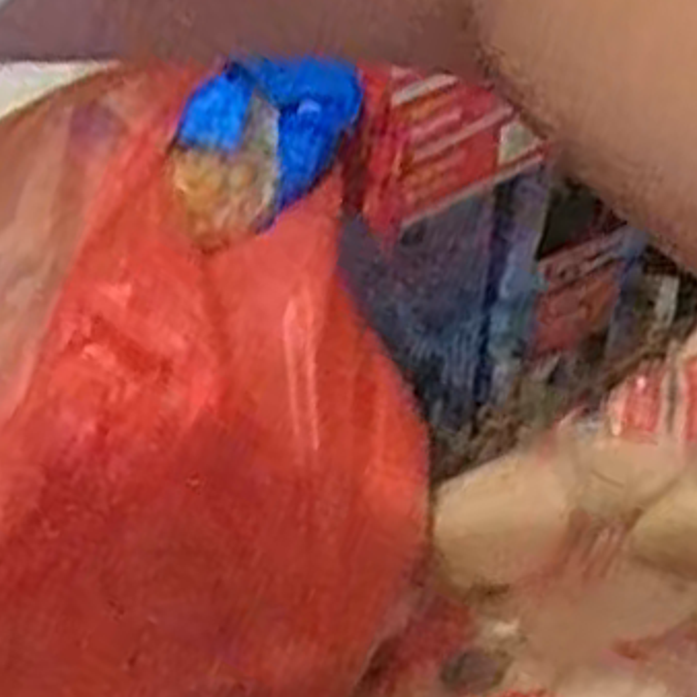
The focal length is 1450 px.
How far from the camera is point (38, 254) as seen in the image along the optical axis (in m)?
0.604

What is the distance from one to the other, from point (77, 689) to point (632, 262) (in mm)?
432

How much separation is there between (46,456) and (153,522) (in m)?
0.049

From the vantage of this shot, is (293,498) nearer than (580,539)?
Yes

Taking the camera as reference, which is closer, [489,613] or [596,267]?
[489,613]

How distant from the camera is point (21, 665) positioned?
557 millimetres

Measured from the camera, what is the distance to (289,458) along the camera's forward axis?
56.6 cm

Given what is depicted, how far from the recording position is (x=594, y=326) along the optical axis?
2.883 ft

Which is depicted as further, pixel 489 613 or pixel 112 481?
pixel 489 613

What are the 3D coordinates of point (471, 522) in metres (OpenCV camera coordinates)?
(0.058, 0.083, 0.687)

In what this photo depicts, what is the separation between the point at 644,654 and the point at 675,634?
18 millimetres

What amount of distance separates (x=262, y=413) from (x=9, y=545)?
0.360 ft

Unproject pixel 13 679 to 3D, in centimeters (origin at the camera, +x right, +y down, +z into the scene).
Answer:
(-13.2, 13.0, 56.2)

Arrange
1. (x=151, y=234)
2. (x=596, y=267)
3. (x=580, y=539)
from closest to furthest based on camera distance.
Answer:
(x=151, y=234)
(x=580, y=539)
(x=596, y=267)

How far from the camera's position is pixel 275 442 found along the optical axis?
56.4 centimetres

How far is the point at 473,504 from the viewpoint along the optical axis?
27.59 inches

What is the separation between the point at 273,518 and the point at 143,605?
0.060 m

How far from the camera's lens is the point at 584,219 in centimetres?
79.7

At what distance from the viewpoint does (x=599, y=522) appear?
69.5 centimetres

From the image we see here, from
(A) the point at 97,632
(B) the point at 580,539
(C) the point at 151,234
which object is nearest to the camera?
(A) the point at 97,632

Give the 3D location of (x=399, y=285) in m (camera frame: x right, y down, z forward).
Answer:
(0.028, -0.035, 0.818)

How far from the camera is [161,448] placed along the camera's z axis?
55.4cm

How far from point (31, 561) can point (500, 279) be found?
371 millimetres
